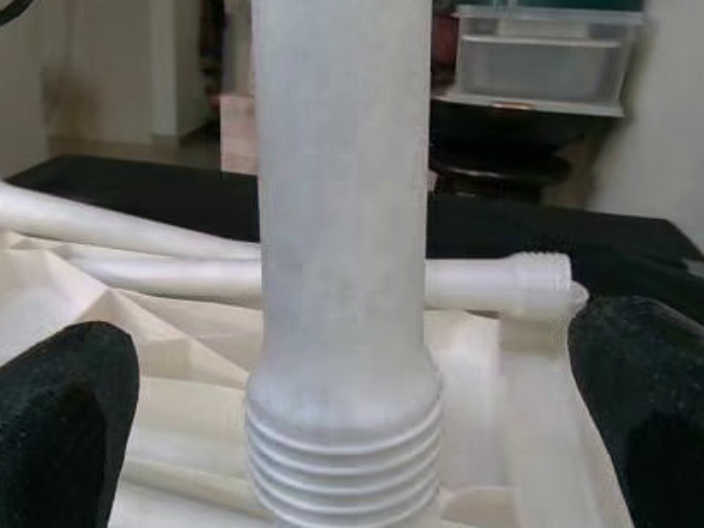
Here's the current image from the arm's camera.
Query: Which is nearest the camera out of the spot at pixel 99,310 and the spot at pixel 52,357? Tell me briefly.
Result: The spot at pixel 52,357 sits closer.
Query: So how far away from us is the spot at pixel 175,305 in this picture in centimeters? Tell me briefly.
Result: About 46.5 cm from the camera.
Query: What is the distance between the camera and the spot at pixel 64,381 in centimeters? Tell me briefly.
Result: Roughly 7.5 cm.
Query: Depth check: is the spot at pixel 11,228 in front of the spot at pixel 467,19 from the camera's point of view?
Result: Yep.
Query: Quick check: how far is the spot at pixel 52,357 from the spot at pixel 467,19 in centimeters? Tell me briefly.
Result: Around 100.4 cm.
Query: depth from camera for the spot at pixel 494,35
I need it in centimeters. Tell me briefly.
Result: 99.0 cm from the camera.
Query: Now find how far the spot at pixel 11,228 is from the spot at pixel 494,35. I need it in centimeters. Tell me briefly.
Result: Approximately 73.6 cm.
